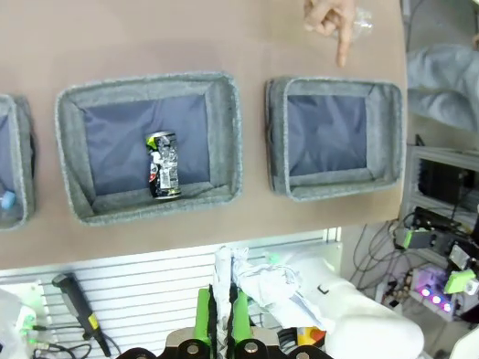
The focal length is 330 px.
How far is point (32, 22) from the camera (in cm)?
45.3
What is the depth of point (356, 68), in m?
0.610
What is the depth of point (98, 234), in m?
0.604
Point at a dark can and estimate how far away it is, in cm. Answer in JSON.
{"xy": [161, 143], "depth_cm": 53.0}
